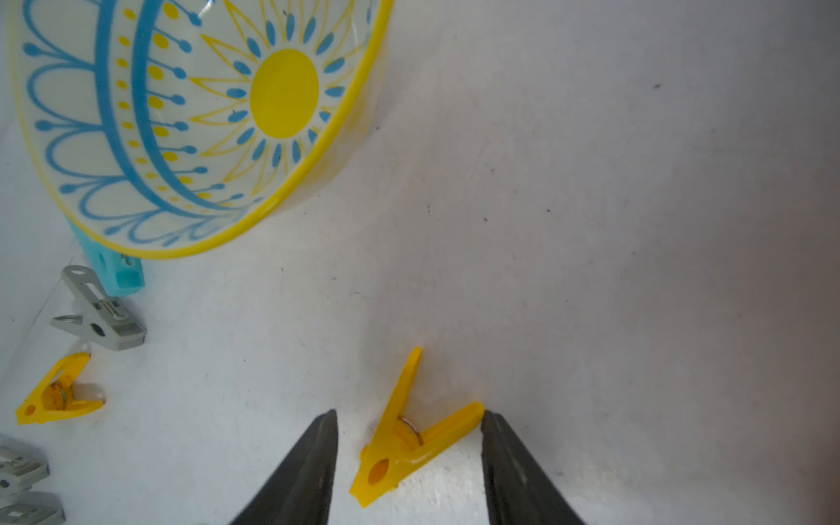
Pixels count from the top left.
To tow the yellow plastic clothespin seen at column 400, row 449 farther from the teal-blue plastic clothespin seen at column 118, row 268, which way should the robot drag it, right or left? right
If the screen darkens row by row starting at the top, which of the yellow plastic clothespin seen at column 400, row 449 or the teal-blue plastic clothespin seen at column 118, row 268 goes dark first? the teal-blue plastic clothespin
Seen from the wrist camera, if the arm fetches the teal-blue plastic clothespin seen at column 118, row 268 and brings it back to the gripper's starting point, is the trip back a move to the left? no
